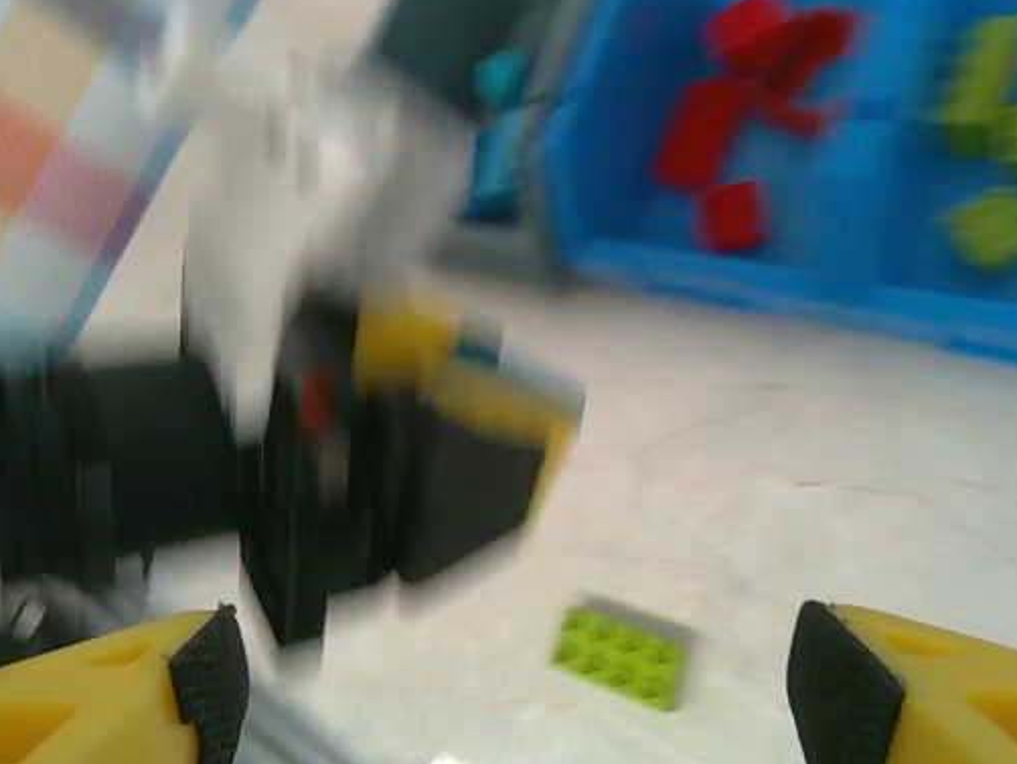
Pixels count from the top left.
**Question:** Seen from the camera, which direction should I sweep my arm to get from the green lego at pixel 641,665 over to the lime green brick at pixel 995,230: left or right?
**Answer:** Right.

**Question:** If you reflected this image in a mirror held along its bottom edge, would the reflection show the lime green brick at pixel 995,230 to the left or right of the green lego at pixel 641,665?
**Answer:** Right.

